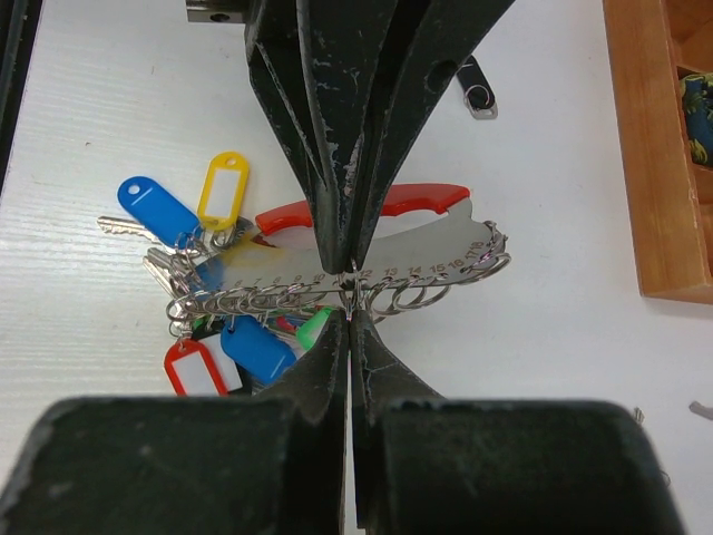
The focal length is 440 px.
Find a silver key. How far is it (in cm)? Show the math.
Pixel: (113, 225)
Edges: (97, 222), (151, 233)
Apparent size = sqrt((151 - 97)^2 + (233 - 222)^2) = 55 px
Real size: about 2.7 cm
Depth = focal length * real size / apparent size = 440 * 2.7 / 55 = 21.6 cm
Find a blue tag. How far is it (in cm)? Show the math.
Pixel: (145, 200)
Edges: (124, 181), (187, 236)
Apparent size = sqrt((187 - 124)^2 + (236 - 181)^2) = 84 px
Real size: about 4.4 cm
Depth = focal length * real size / apparent size = 440 * 4.4 / 84 = 23.0 cm
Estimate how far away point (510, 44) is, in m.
0.343
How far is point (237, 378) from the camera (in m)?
0.221
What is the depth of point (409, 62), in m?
0.098
